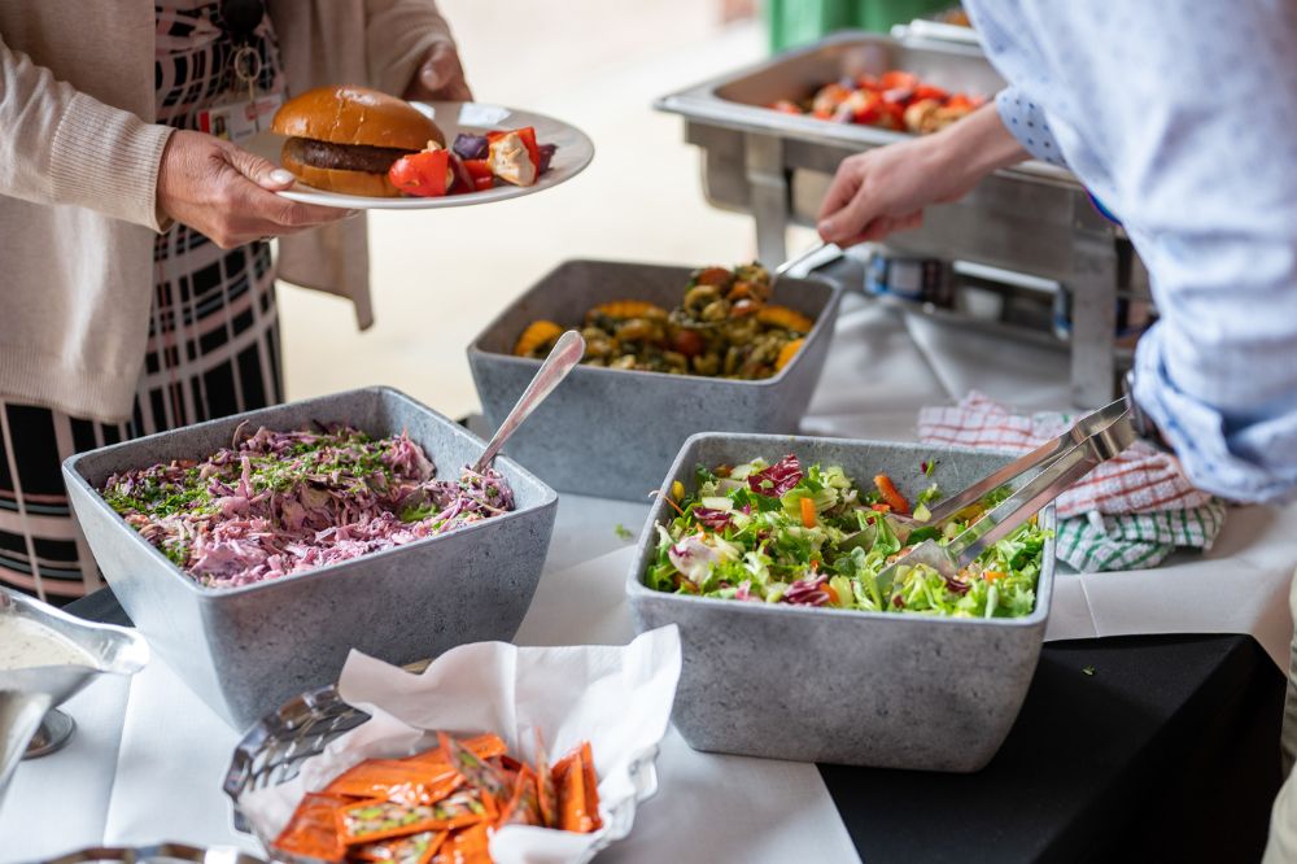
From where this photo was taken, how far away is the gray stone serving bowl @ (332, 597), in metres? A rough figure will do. Around 1.18 metres.
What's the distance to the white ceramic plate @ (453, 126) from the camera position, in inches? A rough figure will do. Around 62 inches.
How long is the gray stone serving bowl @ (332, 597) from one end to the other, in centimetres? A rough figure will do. Around 27 centimetres.
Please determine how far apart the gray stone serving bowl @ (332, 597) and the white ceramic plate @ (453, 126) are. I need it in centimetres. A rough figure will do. Around 52 centimetres.
